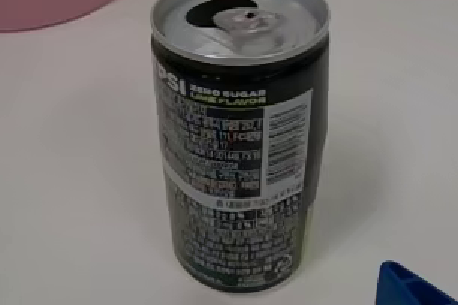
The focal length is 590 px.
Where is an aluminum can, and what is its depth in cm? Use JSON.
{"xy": [237, 136], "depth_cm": 16.8}
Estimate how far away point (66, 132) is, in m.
0.298
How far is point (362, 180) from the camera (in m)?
0.255
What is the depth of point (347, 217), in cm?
23.9
